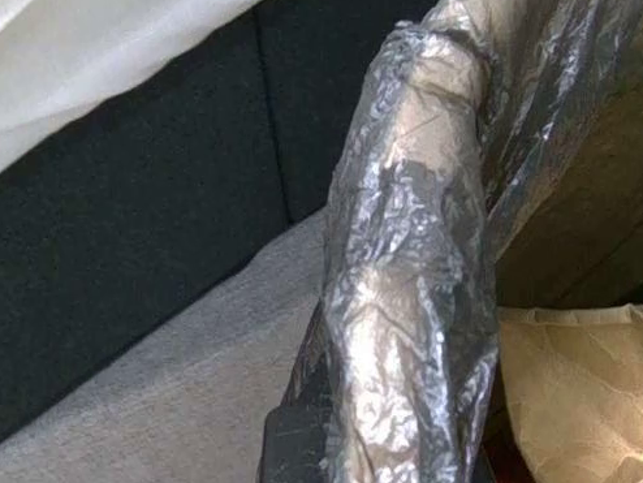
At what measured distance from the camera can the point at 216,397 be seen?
18.32 inches

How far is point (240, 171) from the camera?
39.6cm

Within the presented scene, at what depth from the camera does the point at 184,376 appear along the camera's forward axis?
17.50 inches

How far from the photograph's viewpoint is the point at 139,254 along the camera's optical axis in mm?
387

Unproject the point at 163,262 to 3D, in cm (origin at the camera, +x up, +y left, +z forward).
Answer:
(-1.1, 10.0, 40.0)

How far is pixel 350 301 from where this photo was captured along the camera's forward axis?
0.109 m

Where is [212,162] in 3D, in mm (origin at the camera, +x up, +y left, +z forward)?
(34, 65, 382)

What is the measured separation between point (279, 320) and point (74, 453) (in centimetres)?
16.2

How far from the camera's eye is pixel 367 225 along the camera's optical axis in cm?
11.5

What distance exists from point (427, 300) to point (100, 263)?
305 millimetres

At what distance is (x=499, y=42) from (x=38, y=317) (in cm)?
31.7

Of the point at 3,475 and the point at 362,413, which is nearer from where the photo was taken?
the point at 362,413

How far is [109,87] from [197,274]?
0.128 metres

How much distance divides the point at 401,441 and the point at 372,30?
1.078 feet

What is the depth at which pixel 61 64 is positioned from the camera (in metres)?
0.290

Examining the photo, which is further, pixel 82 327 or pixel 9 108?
pixel 82 327

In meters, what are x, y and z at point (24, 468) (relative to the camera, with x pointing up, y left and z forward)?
(-0.118, 0.207, 0.425)

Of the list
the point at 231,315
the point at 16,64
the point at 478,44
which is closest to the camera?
the point at 478,44

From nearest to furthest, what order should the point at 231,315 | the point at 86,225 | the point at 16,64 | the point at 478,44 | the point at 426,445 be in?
1. the point at 426,445
2. the point at 478,44
3. the point at 16,64
4. the point at 86,225
5. the point at 231,315

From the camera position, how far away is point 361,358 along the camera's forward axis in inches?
4.13

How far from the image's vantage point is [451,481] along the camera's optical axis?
0.319ft

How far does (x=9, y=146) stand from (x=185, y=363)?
0.178m
